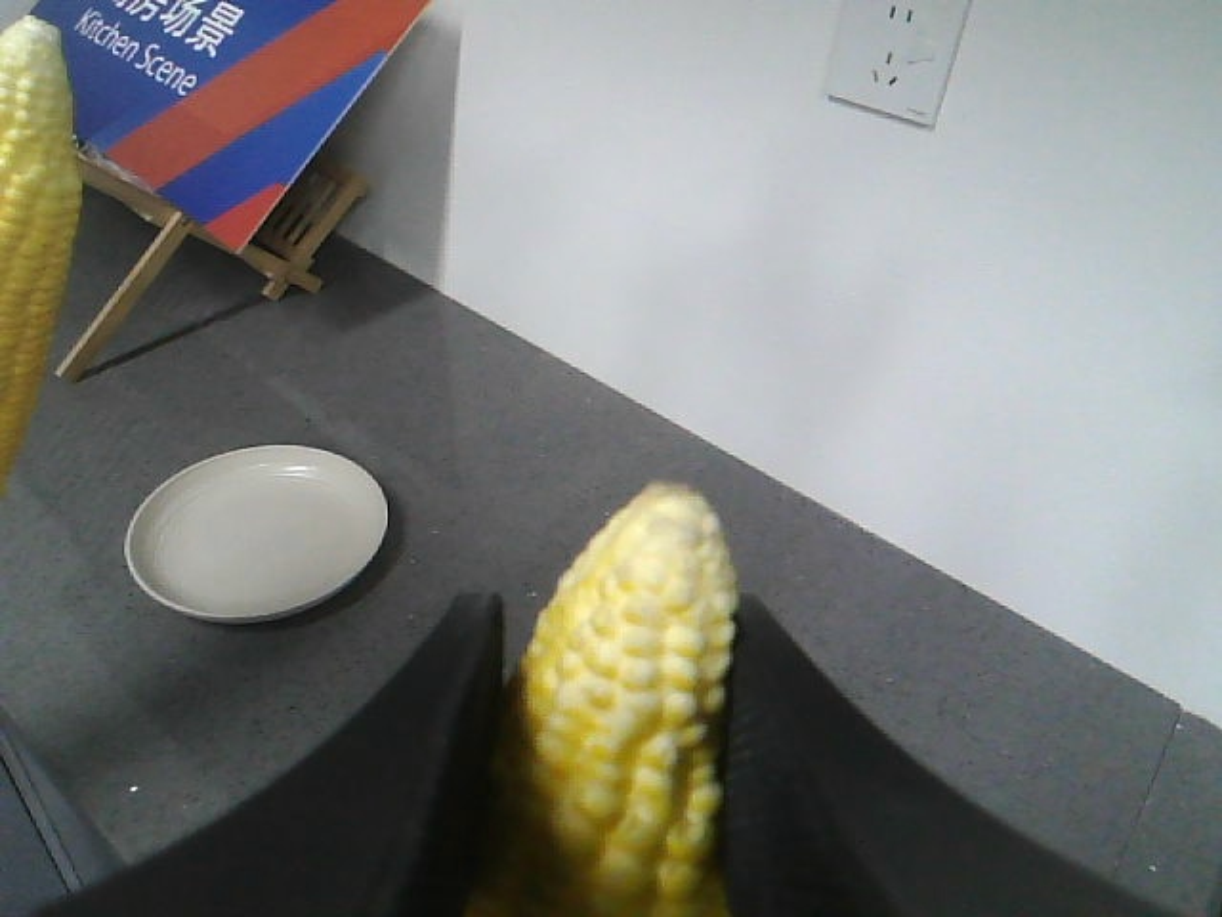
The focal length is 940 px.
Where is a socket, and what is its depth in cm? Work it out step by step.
Pixel: (892, 52)
Edges: (837, 35), (952, 64)
Size in the image = sqrt((952 - 837)^2 + (64 - 35)^2) = 119 px
True size ≈ 8.7 cm
Depth = focal length * true size / size in the image = 940 * 8.7 / 119 = 68.7 cm
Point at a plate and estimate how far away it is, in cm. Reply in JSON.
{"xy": [256, 533], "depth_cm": 74.2}
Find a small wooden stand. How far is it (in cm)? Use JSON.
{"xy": [287, 243], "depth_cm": 107.6}
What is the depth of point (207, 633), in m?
0.665
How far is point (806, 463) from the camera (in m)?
0.839
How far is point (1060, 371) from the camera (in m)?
0.667
